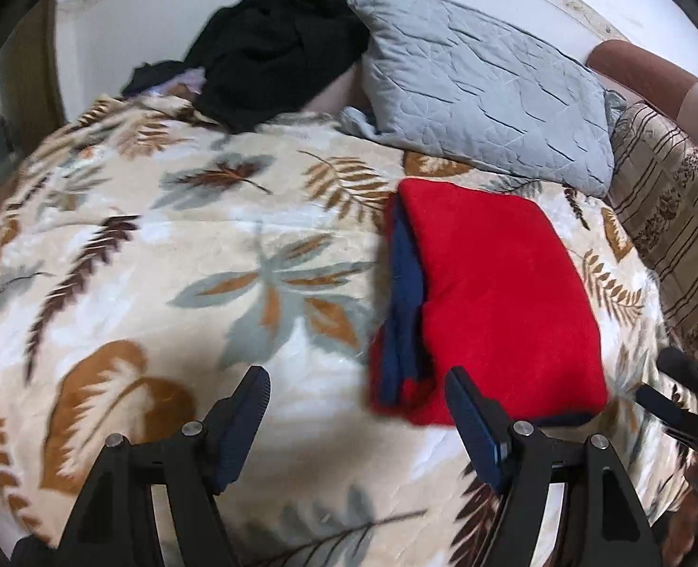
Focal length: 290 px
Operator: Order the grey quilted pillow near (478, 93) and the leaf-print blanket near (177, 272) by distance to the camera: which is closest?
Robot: the leaf-print blanket
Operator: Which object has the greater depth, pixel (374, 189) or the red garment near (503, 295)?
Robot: pixel (374, 189)
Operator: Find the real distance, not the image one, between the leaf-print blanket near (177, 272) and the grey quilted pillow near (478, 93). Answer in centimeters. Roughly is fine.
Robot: 47 cm
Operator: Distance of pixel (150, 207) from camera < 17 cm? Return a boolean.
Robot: false
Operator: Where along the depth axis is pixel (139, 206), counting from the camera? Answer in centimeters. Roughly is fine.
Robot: 26 cm
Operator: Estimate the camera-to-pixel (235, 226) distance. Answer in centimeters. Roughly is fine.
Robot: 26 cm
